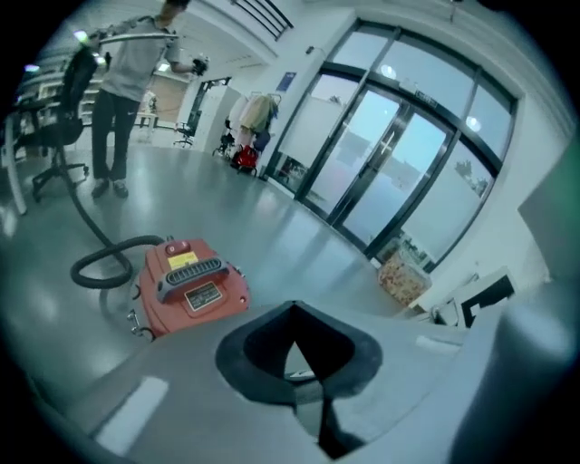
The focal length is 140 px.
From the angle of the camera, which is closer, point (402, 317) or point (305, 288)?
point (305, 288)

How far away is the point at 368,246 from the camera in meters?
2.040

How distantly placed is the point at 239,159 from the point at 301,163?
1.117 metres

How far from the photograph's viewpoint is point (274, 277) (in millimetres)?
898

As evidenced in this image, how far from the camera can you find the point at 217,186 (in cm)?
153.4

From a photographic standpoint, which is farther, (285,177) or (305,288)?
(285,177)

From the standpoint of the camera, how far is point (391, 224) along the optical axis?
1792mm

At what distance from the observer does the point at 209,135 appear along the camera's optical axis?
2417 mm

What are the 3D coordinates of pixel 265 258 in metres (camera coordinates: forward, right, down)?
(1.005, -0.200, 0.192)

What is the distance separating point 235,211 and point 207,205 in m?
0.277

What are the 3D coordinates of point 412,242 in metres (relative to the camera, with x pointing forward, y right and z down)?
(1.683, 1.848, 0.140)

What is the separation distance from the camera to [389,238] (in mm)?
1824

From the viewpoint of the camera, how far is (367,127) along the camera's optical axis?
5.327 ft

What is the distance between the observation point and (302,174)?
2.414 meters

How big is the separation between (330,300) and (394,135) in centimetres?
234.8

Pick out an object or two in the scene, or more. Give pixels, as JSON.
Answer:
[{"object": "vacuum cleaner", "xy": [190, 285]}]

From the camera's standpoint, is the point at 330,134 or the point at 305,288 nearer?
the point at 305,288

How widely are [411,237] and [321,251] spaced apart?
150.8 cm
